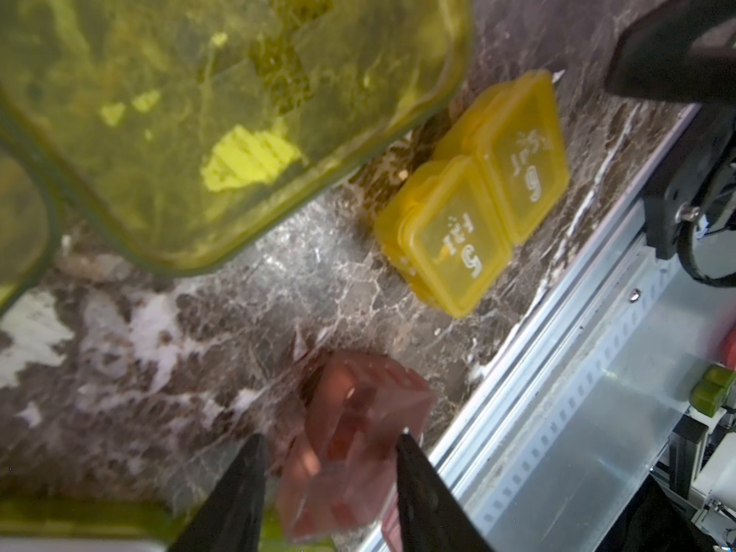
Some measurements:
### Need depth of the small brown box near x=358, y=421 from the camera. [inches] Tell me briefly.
Its depth is about 3.7 in.

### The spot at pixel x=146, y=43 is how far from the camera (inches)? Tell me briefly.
The camera is 2.2 in from the spot at pixel x=146, y=43.

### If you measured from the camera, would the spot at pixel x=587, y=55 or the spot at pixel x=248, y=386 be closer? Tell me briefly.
The spot at pixel x=248, y=386 is closer.

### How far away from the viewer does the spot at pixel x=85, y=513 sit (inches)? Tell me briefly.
Close to 2.8 in.

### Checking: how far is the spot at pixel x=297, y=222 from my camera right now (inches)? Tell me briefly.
Estimated at 3.4 in.

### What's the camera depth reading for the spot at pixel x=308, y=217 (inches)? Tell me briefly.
It's 3.4 in away.

